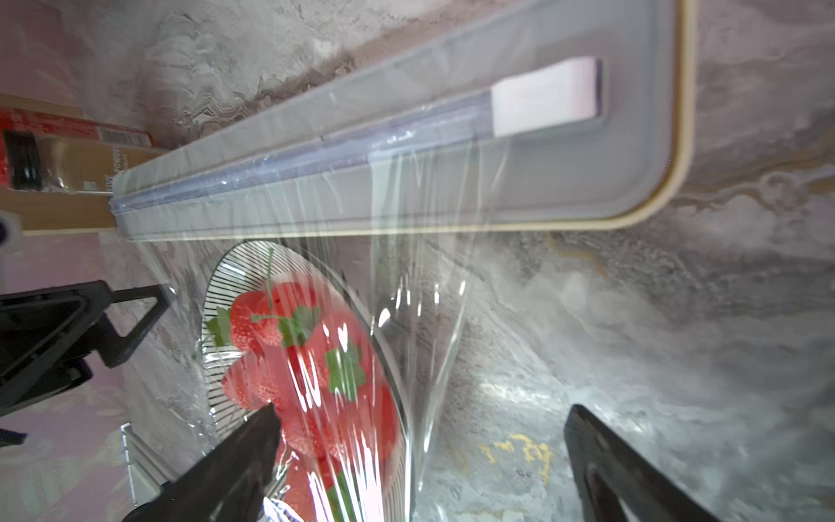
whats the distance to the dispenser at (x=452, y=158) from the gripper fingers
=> That's about 7.8cm.
